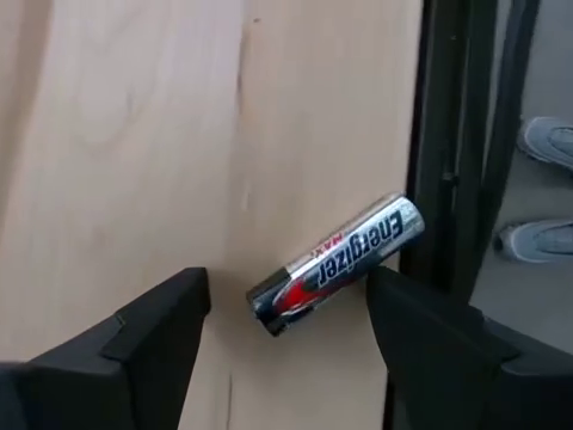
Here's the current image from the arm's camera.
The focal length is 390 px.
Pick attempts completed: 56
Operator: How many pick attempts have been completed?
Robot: 56 pick attempts.
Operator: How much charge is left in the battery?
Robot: Can't tell from the photo.
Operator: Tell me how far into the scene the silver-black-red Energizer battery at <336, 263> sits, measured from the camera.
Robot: 0.100 meters.
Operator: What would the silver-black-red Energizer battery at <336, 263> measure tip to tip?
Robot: 0.051 meters.
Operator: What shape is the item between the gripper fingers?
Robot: A cylinder.
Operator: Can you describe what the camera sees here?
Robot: An Energizer battery lies at an angle on a light wooden surface, between two black gripper fingers. Past the right edge of the wood there are dark vertical bars, and what look like the toes of a pair of grey shoes on a grey floor.
